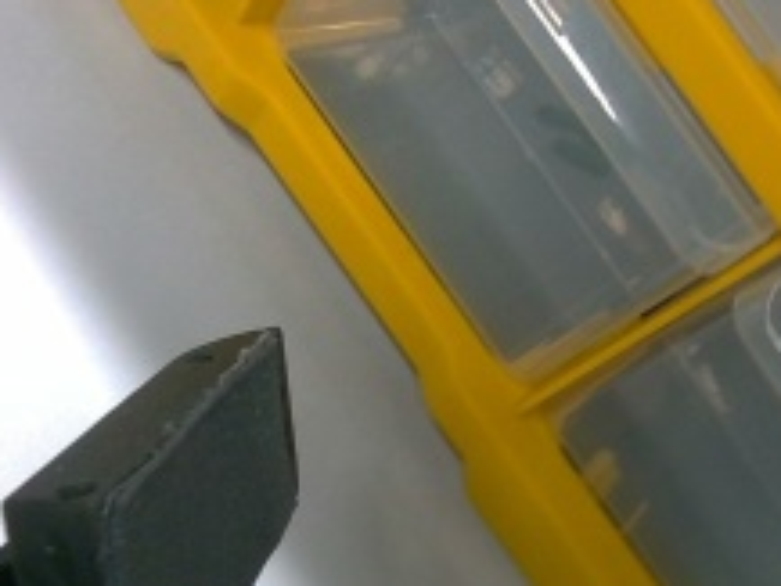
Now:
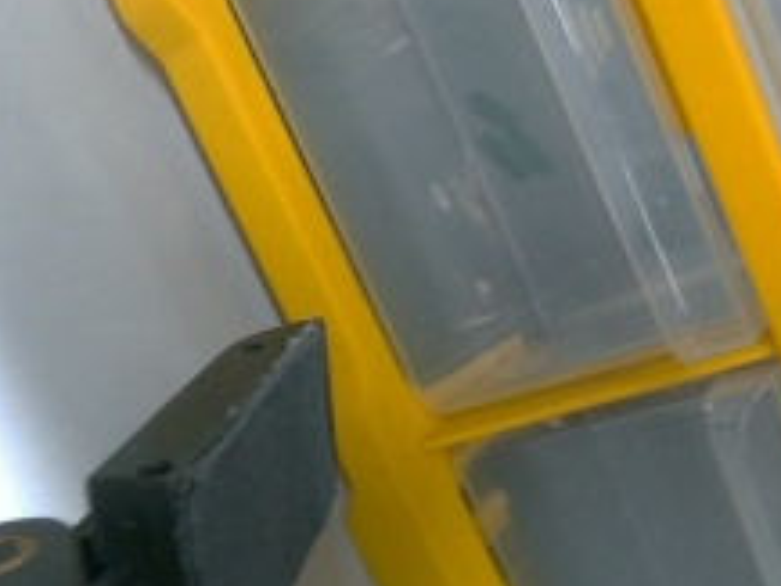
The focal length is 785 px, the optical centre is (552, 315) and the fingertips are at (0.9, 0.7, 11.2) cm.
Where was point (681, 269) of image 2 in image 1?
[677, 182]
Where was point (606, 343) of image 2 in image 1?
[644, 279]
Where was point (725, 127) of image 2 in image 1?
[687, 50]
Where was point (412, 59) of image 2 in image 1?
[464, 84]
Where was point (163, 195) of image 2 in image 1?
[270, 240]
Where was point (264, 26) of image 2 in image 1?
[323, 83]
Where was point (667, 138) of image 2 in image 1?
[641, 74]
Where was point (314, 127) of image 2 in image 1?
[378, 156]
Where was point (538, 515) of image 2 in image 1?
[638, 460]
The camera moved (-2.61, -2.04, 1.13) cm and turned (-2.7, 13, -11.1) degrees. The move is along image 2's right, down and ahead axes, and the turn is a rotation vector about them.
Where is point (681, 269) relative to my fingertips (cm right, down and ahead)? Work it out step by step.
Match in image 1: (677, 182)
Lens distortion: small
Corrected for the turn = (677, 182) rotated by (2.7, -13, 11.1) degrees = (526, 155)
Disparity in x = 526 - 681 = -155 px
Pixels from centre = 526 - 552 = -26 px
Depth = (focal length × move right - pixels from centre × move ahead) / disparity = (785 × (-2.61) - (-26) × 1.13) / (-155) = (-2048.85 - (-29.38)) / (-155) = -2019.47 / (-155) = 13.0 cm
Right of the camera = (x - centre x) × depth / focal length = (681 - 552) × 13.0 / 785 = 2.1 cm
Down from the camera = (y - centre y) × depth / focal length = (269 - 315) × 13.0 / 785 = -0.8 cm
From the fingertips = (right, down, depth) - fingertips = (2.1, -0.8, 13.0) - (0.9, 0.7, 11.2) = (1.2, -1.5, 1.8) cm
If I closed now, would that point be between the fingertips? no
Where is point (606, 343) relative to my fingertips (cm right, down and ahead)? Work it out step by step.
Match in image 1: (644, 279)
Lens distortion: small
Corrected for the turn = (644, 279) rotated by (2.7, -13, 11.1) degrees = (475, 243)
Disparity in x = 475 - 606 = -131 px
Pixels from centre = 475 - 552 = -77 px
Depth = (focal length × move right - pixels from centre × move ahead) / disparity = (785 × (-2.61) - (-77) × 1.13) / (-131) = (-2048.85 - (-87.01)) / (-131) = -1961.84 / (-131) = 15.0 cm
Right of the camera = (x - centre x) × depth / focal length = (606 - 552) × 15.0 / 785 = 1.0 cm
Down from the camera = (y - centre y) × depth / focal length = (343 - 315) × 15.0 / 785 = 0.5 cm
From the fingertips = (right, down, depth) - fingertips = (1.0, 0.5, 15.0) - (0.9, 0.7, 11.2) = (0.1, -0.2, 3.8) cm
If I closed now, would that point be between the fingertips? no
